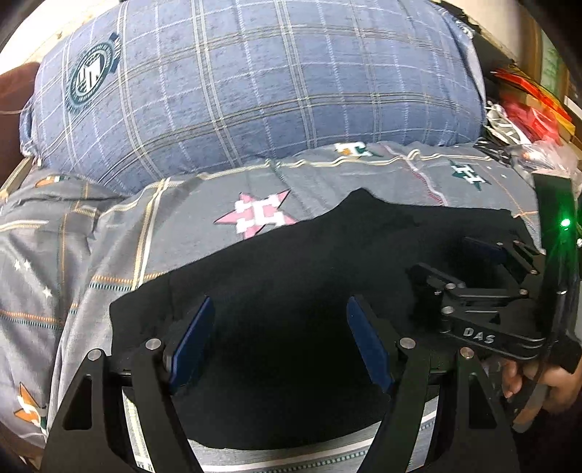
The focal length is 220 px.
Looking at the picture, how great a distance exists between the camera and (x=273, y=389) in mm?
127

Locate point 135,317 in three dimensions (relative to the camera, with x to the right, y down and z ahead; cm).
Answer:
(-12.4, 6.7, 15.4)

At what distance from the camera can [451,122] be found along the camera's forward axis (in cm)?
41.3

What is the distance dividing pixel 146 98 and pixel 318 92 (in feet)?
1.04

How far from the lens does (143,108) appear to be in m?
0.29

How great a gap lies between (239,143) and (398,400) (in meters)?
0.41

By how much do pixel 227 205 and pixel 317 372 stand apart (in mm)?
235

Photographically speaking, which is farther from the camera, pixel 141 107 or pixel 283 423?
pixel 141 107

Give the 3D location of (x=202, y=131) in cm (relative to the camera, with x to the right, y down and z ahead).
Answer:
(-13.9, -19.0, 34.5)

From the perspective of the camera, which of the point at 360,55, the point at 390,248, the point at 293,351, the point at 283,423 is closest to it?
the point at 283,423

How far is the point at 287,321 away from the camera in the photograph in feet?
0.53

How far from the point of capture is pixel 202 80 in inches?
11.73

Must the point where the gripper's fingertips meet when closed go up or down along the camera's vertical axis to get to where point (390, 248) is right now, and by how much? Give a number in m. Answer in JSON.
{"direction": "up", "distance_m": 0.025}

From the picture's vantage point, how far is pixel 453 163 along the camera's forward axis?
338mm

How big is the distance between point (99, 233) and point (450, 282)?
462 mm

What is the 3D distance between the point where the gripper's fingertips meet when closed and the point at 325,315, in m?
0.05

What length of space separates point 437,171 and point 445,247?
0.20 meters

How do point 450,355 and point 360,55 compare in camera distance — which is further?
point 360,55

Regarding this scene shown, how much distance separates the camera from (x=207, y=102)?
321mm

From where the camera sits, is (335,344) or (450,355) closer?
(450,355)

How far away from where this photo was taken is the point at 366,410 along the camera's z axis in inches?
4.26

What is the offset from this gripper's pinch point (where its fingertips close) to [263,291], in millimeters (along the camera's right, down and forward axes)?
(-14, 8, 48)

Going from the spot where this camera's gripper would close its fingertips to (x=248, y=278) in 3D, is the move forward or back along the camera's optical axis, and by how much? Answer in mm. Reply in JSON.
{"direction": "forward", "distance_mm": 55}

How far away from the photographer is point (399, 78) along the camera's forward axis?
34.3 cm

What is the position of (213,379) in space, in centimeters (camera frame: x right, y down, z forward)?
(-4.9, 10.2, 13.3)

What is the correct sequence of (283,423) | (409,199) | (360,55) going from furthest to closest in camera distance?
(360,55) > (409,199) > (283,423)

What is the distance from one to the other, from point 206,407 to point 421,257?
0.744 ft
